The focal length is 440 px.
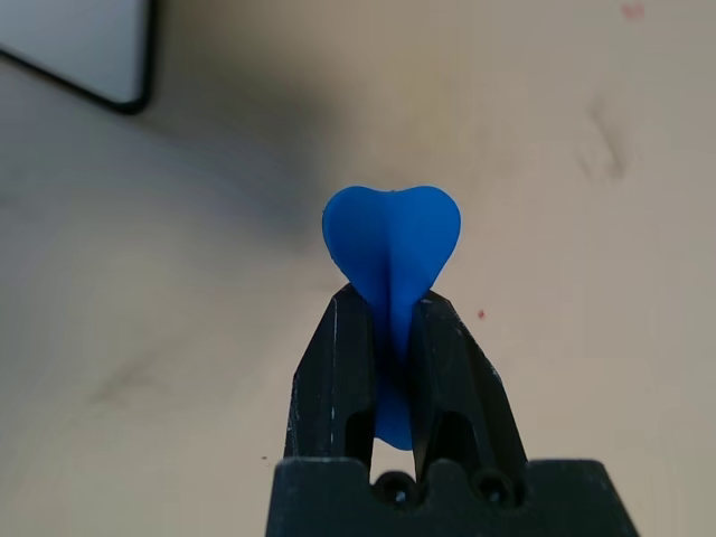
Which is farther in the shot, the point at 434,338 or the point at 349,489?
the point at 434,338

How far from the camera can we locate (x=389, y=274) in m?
0.104

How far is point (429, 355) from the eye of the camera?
3.54 inches

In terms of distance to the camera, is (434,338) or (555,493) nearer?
(555,493)

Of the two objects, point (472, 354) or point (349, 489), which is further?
point (472, 354)

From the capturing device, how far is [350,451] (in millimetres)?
74

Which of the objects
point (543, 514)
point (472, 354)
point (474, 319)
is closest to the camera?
point (543, 514)

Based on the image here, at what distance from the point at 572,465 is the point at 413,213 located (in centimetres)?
6.1

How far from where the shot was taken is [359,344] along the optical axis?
9.1cm

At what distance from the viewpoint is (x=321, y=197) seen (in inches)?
7.91

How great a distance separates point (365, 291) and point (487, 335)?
140 millimetres

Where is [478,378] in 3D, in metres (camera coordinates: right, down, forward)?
(0.025, 0.022, 0.085)

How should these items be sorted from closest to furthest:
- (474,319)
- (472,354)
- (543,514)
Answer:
1. (543,514)
2. (472,354)
3. (474,319)

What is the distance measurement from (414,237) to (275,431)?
15.9 centimetres

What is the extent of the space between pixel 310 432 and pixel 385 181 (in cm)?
14.5

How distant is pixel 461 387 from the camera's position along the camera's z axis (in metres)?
0.083

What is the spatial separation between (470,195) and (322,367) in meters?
0.146

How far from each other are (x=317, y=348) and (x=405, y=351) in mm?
25

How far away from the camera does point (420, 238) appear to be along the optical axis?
10.4 centimetres

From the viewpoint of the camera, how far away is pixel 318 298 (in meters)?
0.211

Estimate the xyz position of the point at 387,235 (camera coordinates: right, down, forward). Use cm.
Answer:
(0.9, -0.7, 10.4)

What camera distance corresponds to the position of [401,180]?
7.99 inches

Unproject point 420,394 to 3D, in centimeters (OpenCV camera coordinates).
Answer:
(1.5, 2.7, 9.2)
